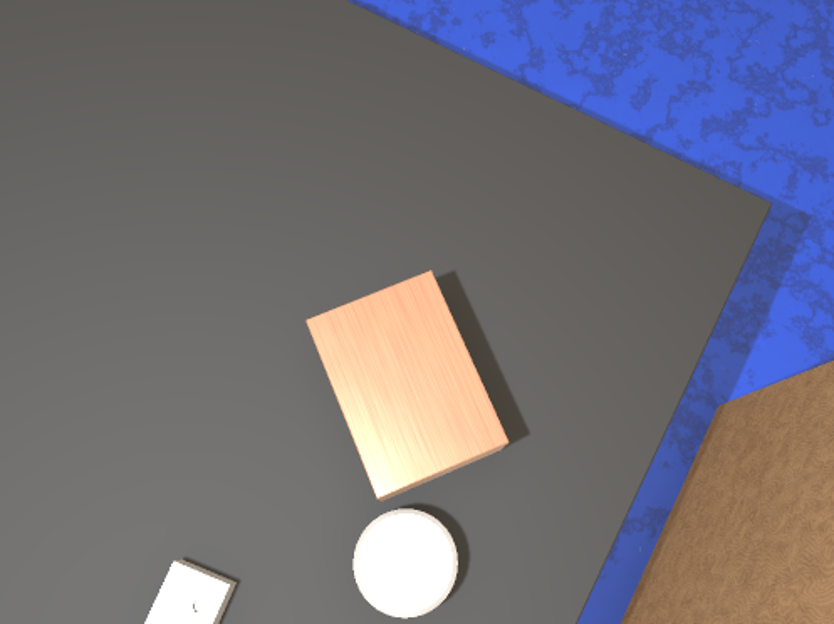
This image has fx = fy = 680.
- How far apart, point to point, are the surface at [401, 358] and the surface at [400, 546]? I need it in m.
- approx. 0.153 m
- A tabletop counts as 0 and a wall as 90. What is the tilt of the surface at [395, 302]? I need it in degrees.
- approx. 0°
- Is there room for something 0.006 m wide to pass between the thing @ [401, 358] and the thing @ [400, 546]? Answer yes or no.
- yes
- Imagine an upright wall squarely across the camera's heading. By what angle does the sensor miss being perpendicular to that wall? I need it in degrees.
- approx. 17°
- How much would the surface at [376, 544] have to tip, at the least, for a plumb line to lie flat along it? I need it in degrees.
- approx. 90°
